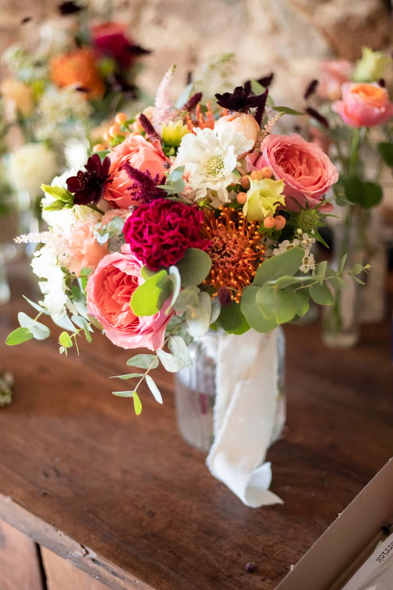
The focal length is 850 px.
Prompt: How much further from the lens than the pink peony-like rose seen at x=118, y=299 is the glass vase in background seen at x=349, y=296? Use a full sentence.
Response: The depth of the glass vase in background seen at x=349, y=296 minus the depth of the pink peony-like rose seen at x=118, y=299 comes out to 33.5 cm.

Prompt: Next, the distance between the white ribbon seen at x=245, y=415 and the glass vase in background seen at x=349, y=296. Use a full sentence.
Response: The actual distance between the white ribbon seen at x=245, y=415 and the glass vase in background seen at x=349, y=296 is close to 26.7 cm.

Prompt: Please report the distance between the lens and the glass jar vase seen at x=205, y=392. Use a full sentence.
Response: Seen from the camera, the glass jar vase seen at x=205, y=392 lies at a depth of 82.7 cm.

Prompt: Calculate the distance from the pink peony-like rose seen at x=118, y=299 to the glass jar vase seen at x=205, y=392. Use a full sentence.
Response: The straight-line distance between the pink peony-like rose seen at x=118, y=299 and the glass jar vase seen at x=205, y=392 is 20.1 cm.

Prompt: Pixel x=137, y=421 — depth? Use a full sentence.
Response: The distance between the lens and pixel x=137, y=421 is 89.6 cm.

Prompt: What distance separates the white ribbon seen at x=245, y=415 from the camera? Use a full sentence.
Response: The white ribbon seen at x=245, y=415 is at a depth of 79.5 cm.

